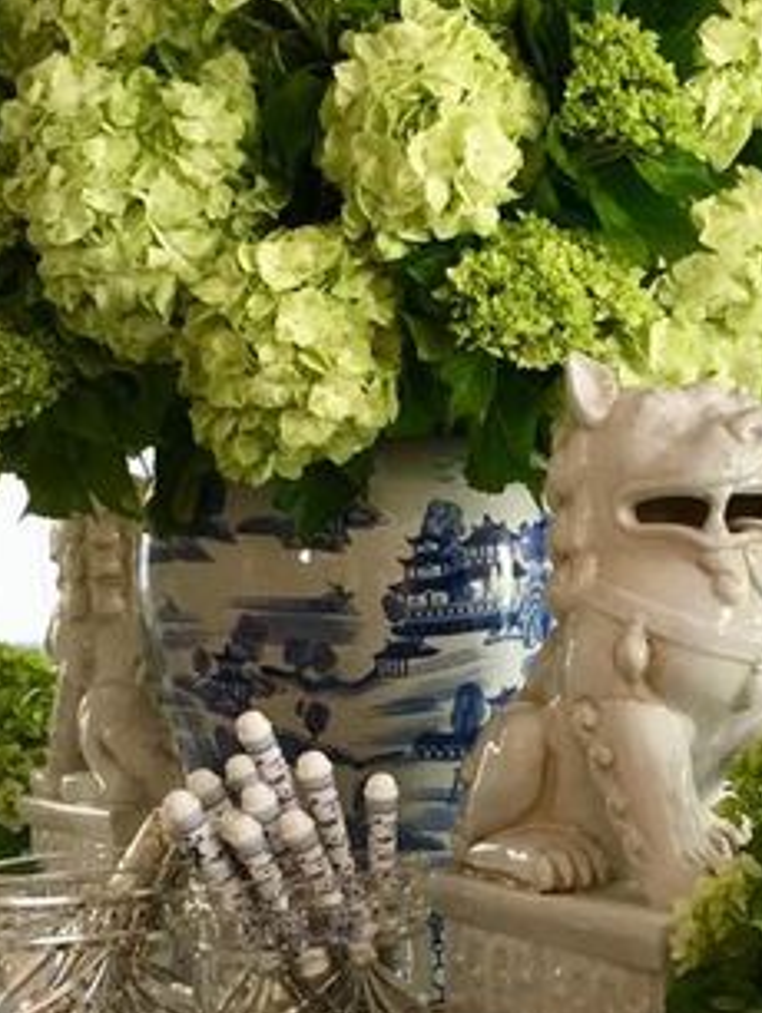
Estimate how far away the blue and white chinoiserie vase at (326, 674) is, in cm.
103.6
